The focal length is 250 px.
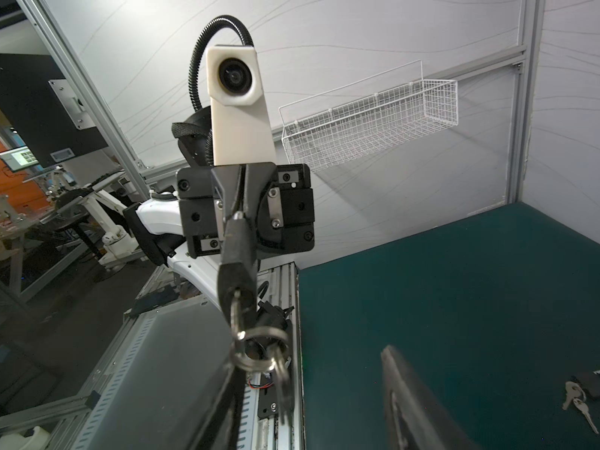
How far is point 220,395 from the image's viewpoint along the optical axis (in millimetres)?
73

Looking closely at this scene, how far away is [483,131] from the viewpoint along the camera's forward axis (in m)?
0.671

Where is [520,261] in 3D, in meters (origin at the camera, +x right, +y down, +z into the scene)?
(0.525, 0.082, 0.572)

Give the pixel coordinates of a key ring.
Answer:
(260, 349)

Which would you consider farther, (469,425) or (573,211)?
(573,211)

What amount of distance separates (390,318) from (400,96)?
0.507 m

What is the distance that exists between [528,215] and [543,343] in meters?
0.401

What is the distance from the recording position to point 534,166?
66.6 centimetres

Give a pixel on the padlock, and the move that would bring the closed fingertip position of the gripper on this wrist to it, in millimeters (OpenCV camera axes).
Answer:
(239,254), offset (-26, -38, -4)

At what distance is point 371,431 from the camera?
41.8cm

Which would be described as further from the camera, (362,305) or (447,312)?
(362,305)

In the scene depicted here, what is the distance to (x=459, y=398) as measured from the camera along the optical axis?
0.411 meters

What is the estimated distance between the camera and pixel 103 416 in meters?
0.612

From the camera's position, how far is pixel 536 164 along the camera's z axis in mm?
660

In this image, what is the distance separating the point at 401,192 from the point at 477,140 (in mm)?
245

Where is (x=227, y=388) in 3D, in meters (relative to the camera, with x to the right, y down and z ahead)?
(-0.021, 0.046, 0.078)

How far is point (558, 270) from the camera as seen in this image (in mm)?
525

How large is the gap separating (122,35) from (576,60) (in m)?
0.971

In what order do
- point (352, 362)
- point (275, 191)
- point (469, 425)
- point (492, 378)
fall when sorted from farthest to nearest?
1. point (352, 362)
2. point (492, 378)
3. point (469, 425)
4. point (275, 191)
